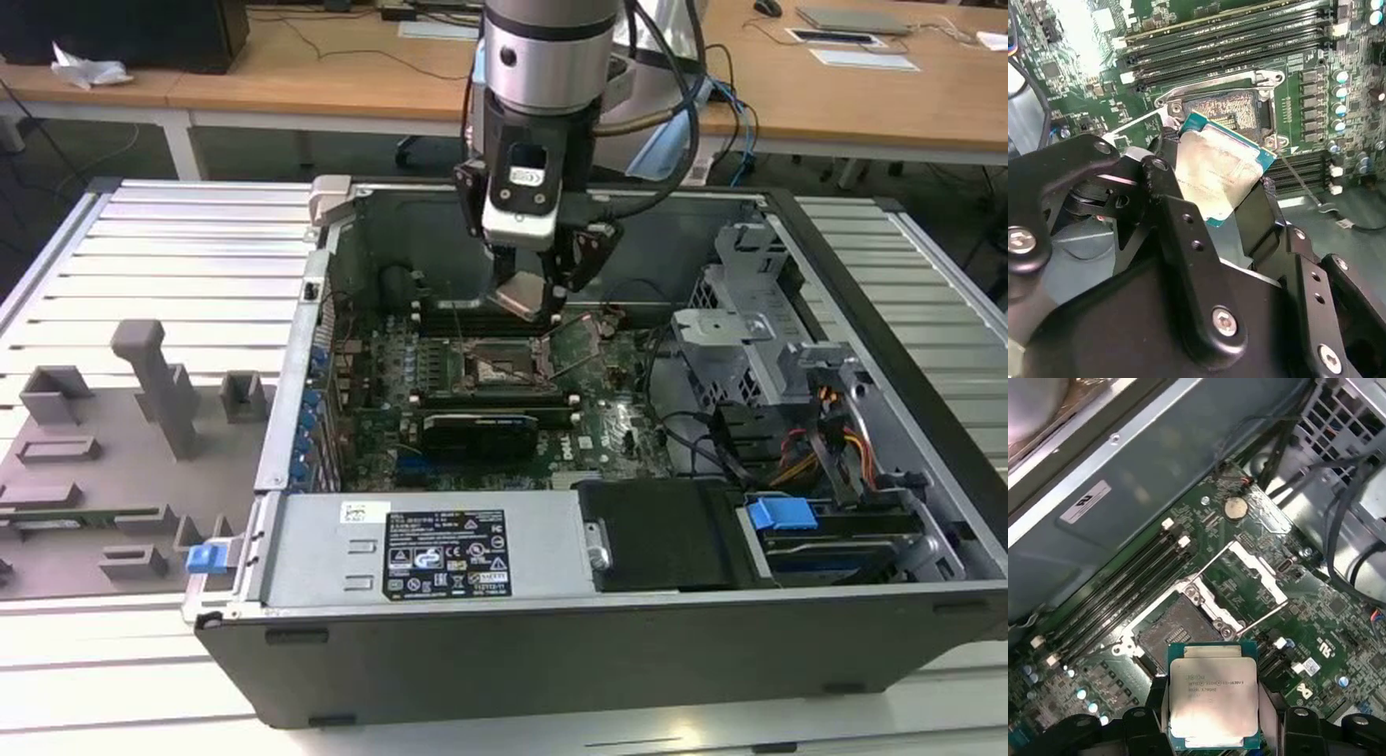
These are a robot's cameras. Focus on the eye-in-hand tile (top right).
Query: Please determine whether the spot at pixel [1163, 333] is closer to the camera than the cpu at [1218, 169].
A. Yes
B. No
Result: A
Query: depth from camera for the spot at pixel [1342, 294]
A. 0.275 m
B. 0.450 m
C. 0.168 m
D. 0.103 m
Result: D
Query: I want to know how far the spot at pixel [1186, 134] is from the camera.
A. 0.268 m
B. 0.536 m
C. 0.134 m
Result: C
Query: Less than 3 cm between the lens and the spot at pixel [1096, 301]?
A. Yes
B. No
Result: B
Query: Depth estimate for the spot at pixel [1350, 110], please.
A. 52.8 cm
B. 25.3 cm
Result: B
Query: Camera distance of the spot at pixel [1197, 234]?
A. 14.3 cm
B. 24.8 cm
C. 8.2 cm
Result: C
